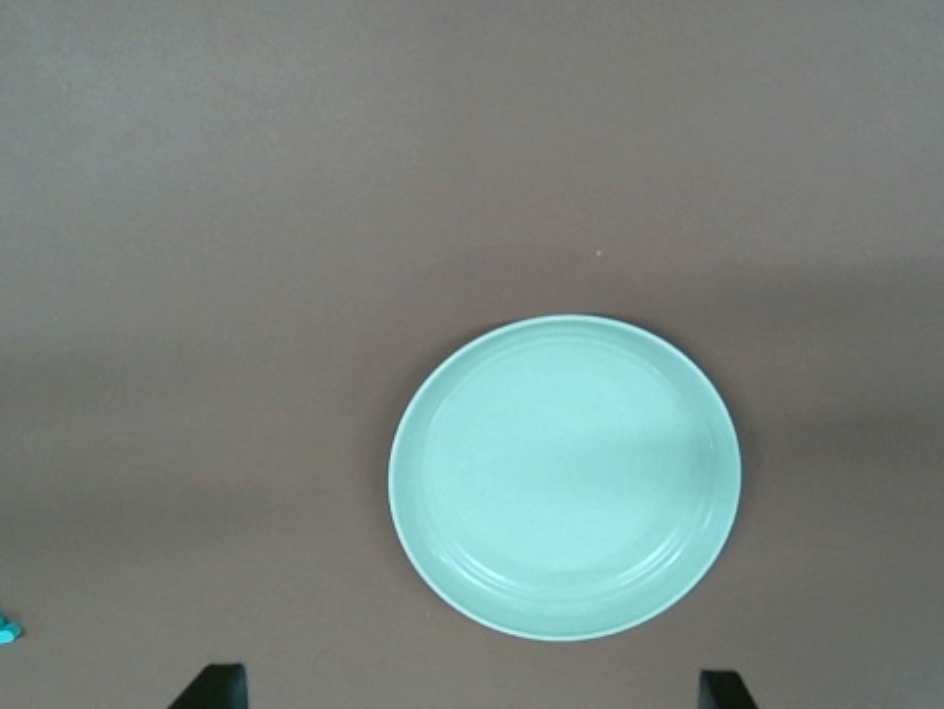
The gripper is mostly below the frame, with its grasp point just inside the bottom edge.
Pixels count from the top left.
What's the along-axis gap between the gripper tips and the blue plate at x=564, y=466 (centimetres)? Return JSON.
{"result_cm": 29.4}
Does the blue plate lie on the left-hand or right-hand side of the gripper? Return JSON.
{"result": "right"}
